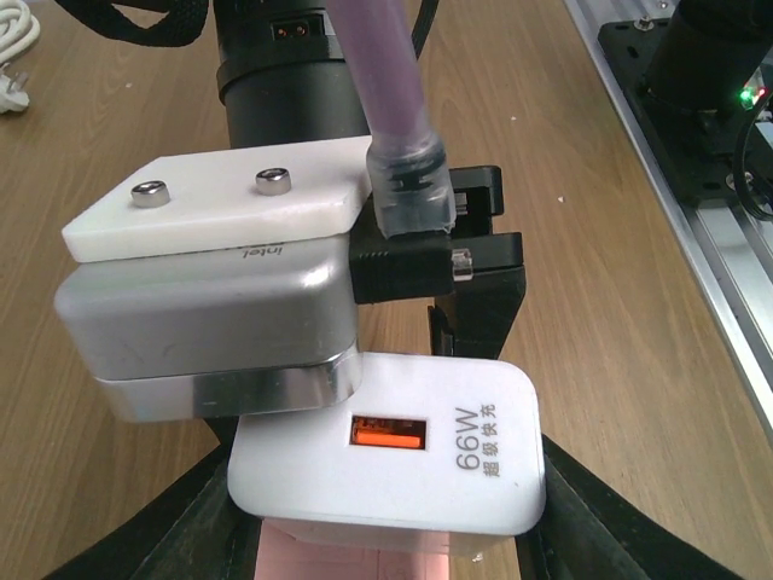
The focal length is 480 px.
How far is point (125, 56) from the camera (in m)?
0.425
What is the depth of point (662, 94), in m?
0.331
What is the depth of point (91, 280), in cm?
6.6
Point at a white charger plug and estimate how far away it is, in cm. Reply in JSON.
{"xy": [425, 462], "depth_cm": 7.5}
